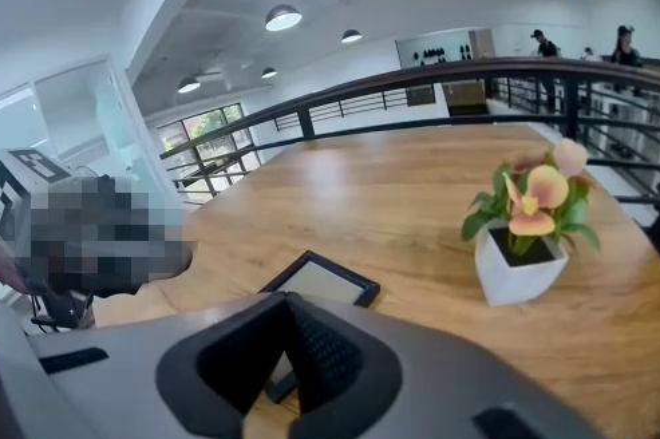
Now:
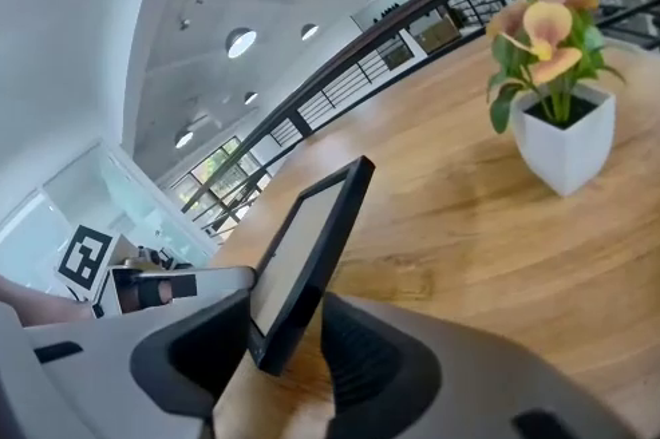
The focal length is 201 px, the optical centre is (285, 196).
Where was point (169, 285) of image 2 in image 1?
moved
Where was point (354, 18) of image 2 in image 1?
[397, 43]
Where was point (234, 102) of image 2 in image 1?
[252, 71]
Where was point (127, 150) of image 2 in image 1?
[130, 77]
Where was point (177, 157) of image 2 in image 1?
[175, 101]
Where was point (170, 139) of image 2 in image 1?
[175, 82]
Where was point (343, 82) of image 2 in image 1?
[361, 102]
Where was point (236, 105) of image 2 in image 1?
[252, 74]
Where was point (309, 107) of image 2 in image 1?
[321, 111]
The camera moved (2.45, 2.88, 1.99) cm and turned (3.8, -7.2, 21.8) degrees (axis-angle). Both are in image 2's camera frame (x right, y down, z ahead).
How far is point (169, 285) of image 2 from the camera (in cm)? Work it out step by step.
Same point in image 1: it moved, so can't triangulate
Depth: about 15.2 cm
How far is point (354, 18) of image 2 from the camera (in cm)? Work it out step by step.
Same point in image 1: (397, 43)
Lens distortion: too large to triangulate
Depth: about 432.2 cm
